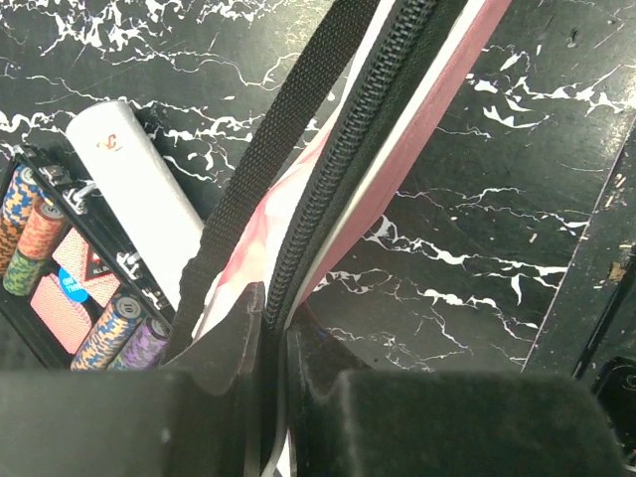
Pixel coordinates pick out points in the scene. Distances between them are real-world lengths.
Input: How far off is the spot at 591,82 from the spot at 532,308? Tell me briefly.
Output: Somewhere around 15.5 cm.
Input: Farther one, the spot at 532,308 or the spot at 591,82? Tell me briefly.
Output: The spot at 532,308, by depth.
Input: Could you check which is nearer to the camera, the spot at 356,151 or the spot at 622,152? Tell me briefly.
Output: The spot at 356,151 is in front.
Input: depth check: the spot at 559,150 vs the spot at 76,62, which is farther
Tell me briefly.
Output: The spot at 76,62 is further.
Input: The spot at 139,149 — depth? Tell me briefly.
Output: The spot at 139,149 sits about 37.9 cm away.
